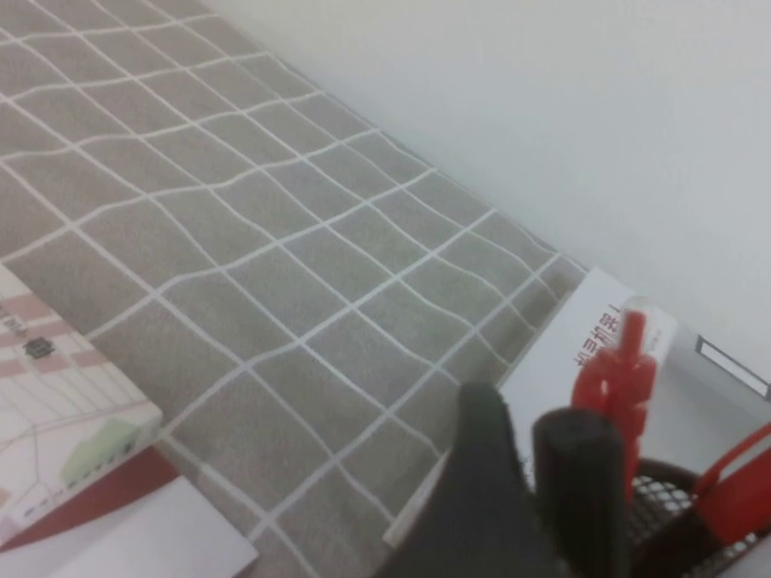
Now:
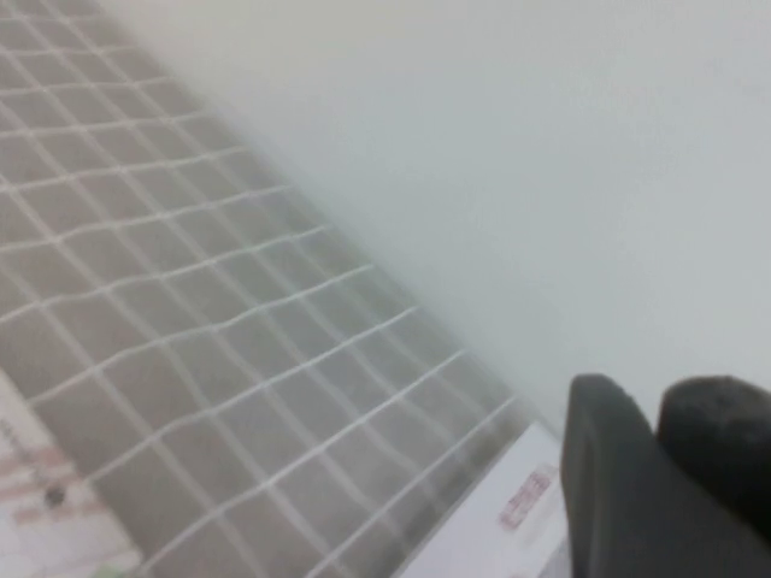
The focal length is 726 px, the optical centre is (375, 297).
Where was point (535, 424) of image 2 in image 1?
[595, 268]
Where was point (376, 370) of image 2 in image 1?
[404, 229]
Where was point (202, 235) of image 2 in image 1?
[184, 98]
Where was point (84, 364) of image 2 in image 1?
[62, 220]
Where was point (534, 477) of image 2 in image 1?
[605, 320]
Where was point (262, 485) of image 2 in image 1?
[295, 342]
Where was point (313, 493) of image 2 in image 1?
[355, 349]
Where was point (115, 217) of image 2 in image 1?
[78, 78]
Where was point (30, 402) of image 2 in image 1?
[3, 259]
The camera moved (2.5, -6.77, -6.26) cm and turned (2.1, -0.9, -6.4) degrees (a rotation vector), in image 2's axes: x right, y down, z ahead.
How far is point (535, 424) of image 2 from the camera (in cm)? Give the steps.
Same point in image 1: (595, 268)
Lens distortion: small
Without the rotation = (595, 268) rotated by (-2.1, 0.9, 6.4) degrees = (608, 320)
Disparity in y = 320 - 424 = -104 px
Pixels from centre = 320 - 297 = 23 px
Depth = (focal length * move down - pixels from centre * move ahead) / disparity = (726 * (-6.77) - 23 * (-6.26)) / (-104) = (-4915.02 - (-143.98)) / (-104) = -4771.04 / (-104) = 45.9 cm
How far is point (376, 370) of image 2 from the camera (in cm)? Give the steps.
Same point in image 1: (404, 229)
Lens distortion: small
Without the rotation = (404, 229) rotated by (-2.1, 0.9, 6.4) degrees = (421, 260)
Disparity in y = 260 - 370 = -110 px
Pixels from centre = 260 - 297 = -37 px
Depth = (focal length * move down - pixels from centre * move ahead) / disparity = (726 * (-6.77) - (-37) * (-6.26)) / (-110) = (-4915.02 - 231.62) / (-110) = -5146.64 / (-110) = 46.8 cm
